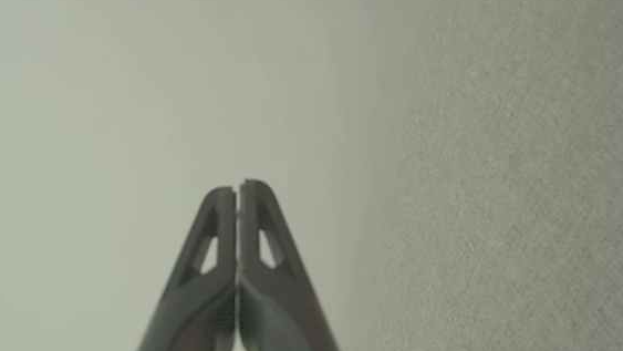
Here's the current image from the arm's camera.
The depth of the spot at pixel (556, 194) is 23.3cm.
Of the spot at pixel (509, 350) and the spot at pixel (340, 18), the shallower in depth is the spot at pixel (509, 350).
The spot at pixel (605, 196) lies at roughly 20.6cm from the camera.
Depth-wise, of the spot at pixel (536, 40) and the spot at pixel (614, 79), the nearer is the spot at pixel (614, 79).
From the look of it, the spot at pixel (543, 225) is 24.3cm from the camera.
